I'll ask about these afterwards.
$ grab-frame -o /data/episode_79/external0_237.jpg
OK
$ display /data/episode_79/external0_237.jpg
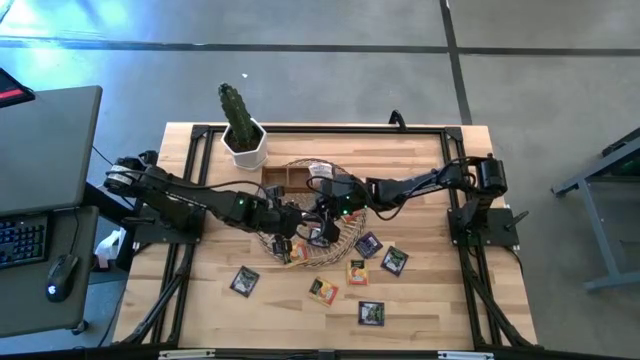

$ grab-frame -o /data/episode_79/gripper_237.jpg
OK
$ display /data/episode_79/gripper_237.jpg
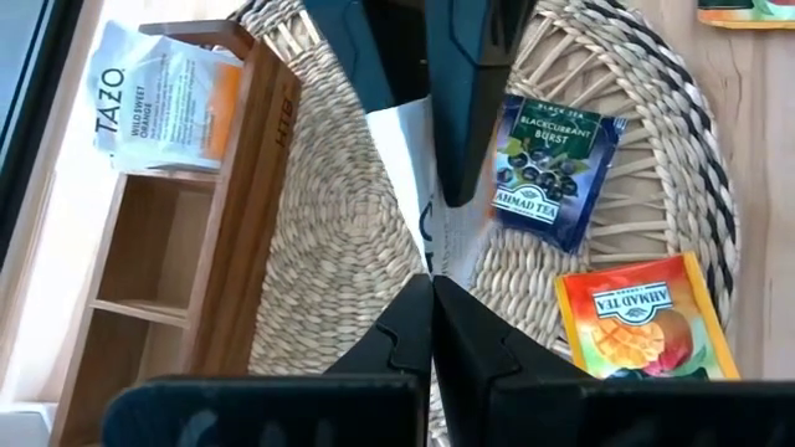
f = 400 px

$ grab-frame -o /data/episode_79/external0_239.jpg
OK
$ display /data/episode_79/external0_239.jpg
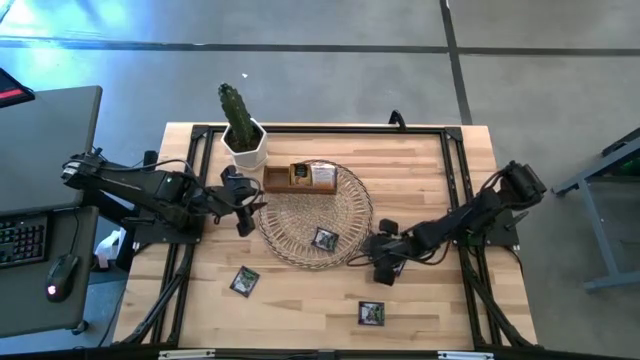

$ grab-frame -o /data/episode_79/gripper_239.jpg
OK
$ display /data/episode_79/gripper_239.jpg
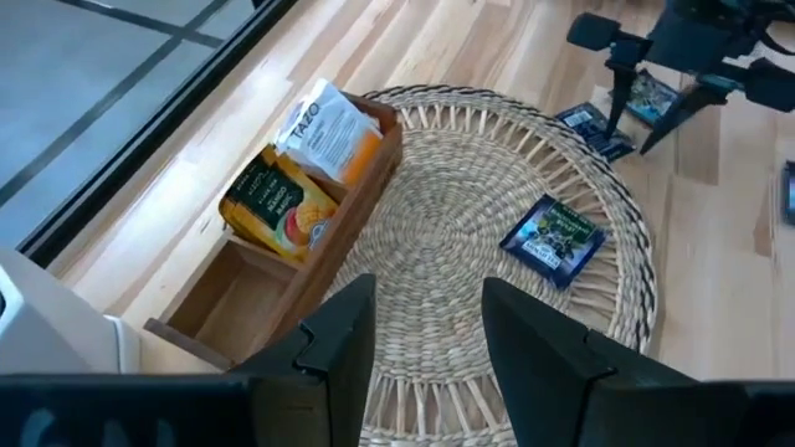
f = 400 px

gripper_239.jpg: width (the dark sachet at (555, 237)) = 6.2 cm.
